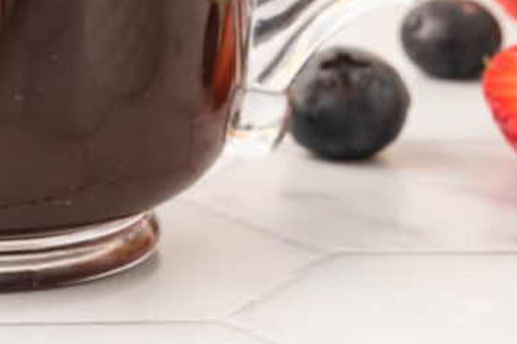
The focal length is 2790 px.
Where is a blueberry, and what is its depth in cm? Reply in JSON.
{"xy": [347, 104], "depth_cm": 37.0}
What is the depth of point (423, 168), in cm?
37.1
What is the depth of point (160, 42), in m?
0.325
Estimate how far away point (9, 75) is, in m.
0.317
